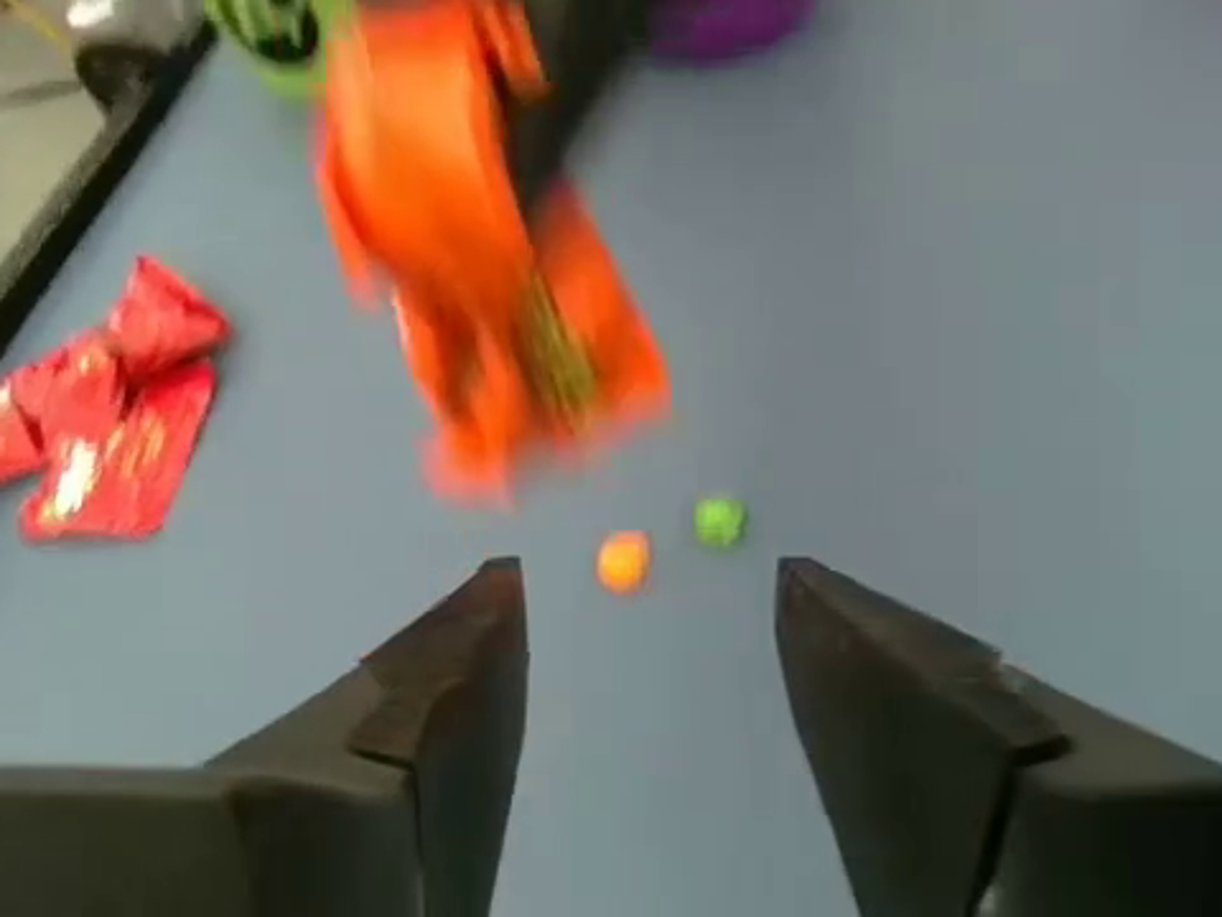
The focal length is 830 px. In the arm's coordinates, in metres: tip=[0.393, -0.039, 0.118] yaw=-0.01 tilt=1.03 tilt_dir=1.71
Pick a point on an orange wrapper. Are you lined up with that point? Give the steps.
Orange wrapper: pixel (533, 355)
Spot straight below the gripper: (742, 839)
Error right in the picture: about -0.008 m
Error up in the picture: about 0.020 m
Picture right, in the arm's axes = (cos(yaw), sin(yaw)) = (cos(-0.01), sin(-0.01)) = (1.000, -0.010)
Picture up, in the arm's axes = (-sin(yaw), cos(yaw)) = (0.010, 1.000)
Move = error right * picture right + error up * picture up = -0.008 * (1.000, -0.010) + 0.020 * (0.010, 1.000) = (-0.008, 0.020) m
Target = tip + move = (0.393, -0.039) + (-0.008, 0.020) = (0.385, -0.019) m
Distance to move = sqrt((-0.008)^2 + 0.020^2) = 0.022 m
Lined up (within 0.02 m)? 0.022 >= 0.02, so no
